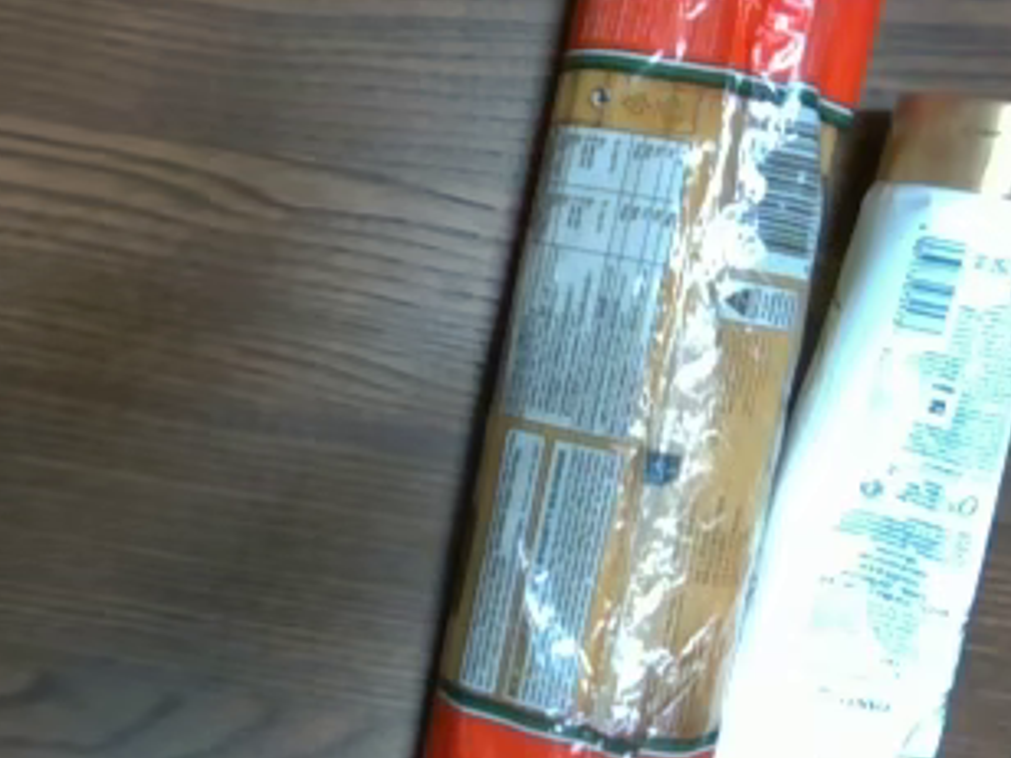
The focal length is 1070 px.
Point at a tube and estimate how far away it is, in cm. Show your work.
Position in the image: (897, 441)
Endpoints: (792, 425), (1000, 472)
Size in pixels = √((1000 - 792)² + (472 - 425)²) = 213 px
Actual size ≈ 5.7 cm
Depth = focal length × actual size / size in pixels = 1070 × 5.7 / 213 = 28.6 cm
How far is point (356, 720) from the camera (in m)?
0.329
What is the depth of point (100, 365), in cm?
31.5
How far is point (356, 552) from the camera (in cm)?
32.4
